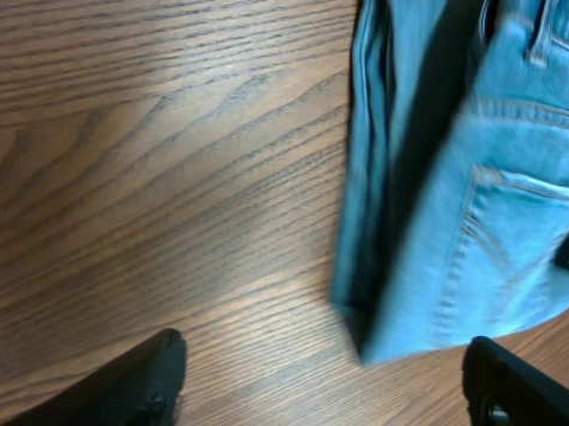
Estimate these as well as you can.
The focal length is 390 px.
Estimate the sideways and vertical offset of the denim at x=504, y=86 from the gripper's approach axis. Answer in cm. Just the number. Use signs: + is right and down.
11.7, -3.6

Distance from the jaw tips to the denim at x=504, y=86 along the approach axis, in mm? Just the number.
193

